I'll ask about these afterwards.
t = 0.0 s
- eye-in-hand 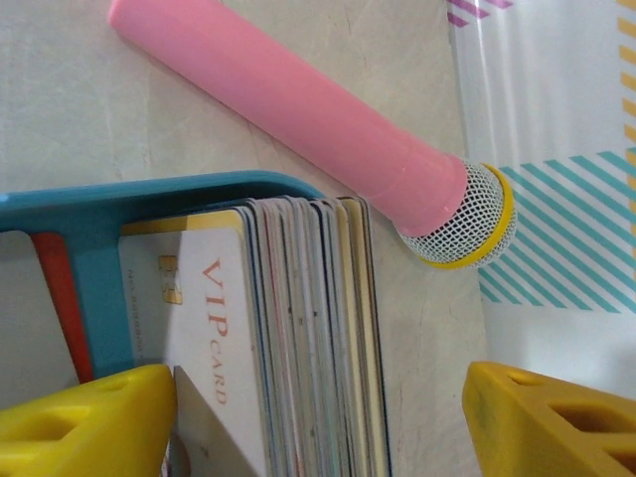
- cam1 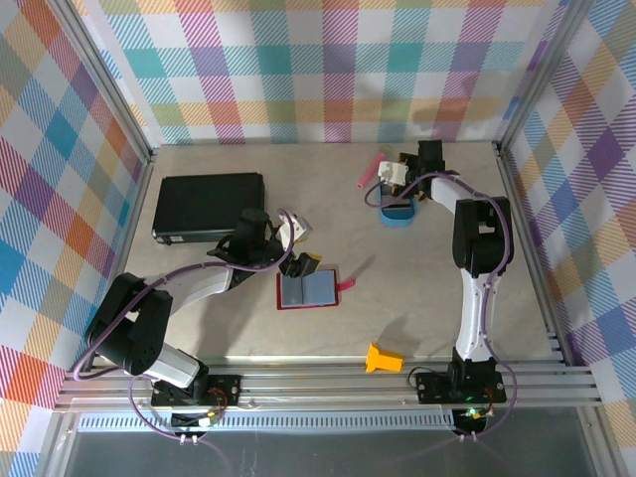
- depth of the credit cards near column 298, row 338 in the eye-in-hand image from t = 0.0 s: 80 millimetres.
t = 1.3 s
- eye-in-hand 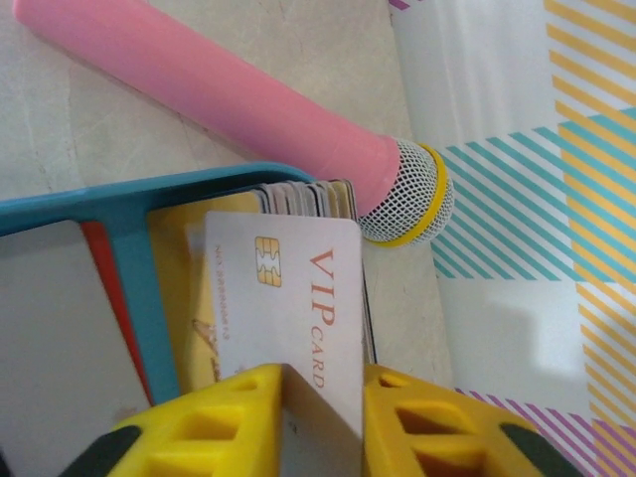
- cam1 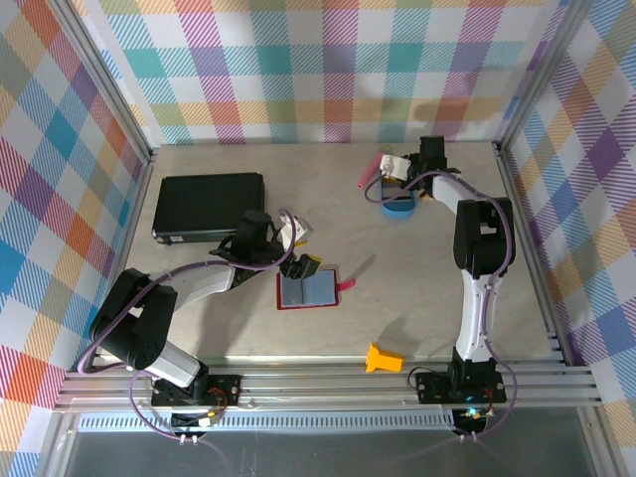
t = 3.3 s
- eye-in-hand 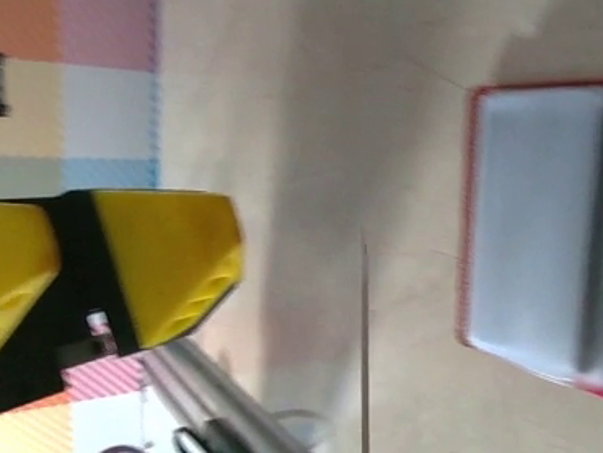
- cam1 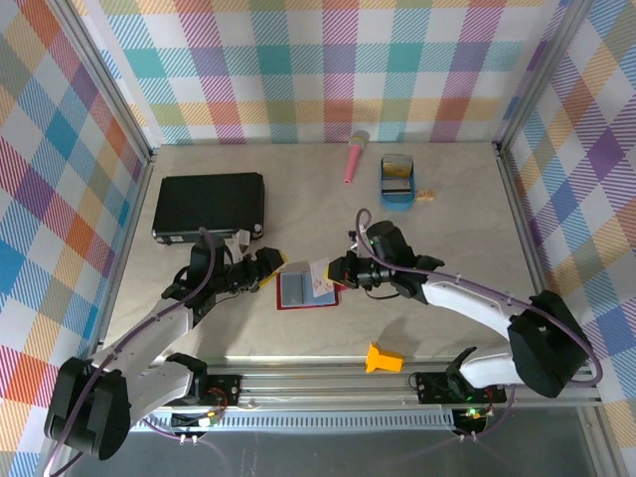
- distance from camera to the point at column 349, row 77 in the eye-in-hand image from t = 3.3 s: 338 millimetres.
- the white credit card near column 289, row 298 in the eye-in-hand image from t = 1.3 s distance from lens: 82 millimetres.
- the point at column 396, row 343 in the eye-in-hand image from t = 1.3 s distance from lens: 234 millimetres.
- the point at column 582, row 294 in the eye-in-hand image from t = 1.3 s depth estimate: 220 millimetres.
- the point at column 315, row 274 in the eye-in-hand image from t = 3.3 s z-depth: 376 millimetres.
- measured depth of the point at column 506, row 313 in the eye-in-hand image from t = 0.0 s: 260 millimetres.
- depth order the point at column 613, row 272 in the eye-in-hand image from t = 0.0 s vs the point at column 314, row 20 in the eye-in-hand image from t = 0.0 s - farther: The point at column 613, row 272 in the eye-in-hand image from t = 0.0 s.
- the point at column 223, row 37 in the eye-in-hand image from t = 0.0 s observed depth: 112 millimetres.
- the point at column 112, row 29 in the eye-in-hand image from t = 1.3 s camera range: 110 millimetres.
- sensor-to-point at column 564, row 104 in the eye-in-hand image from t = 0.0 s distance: 210 millimetres.
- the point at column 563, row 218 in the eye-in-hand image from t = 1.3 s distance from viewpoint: 216 millimetres.
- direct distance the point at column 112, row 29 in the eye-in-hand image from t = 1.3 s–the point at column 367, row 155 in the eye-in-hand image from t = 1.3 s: 95 millimetres.
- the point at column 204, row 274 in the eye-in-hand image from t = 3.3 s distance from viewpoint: 204 millimetres.
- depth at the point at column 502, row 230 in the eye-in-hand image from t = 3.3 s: 233 millimetres.
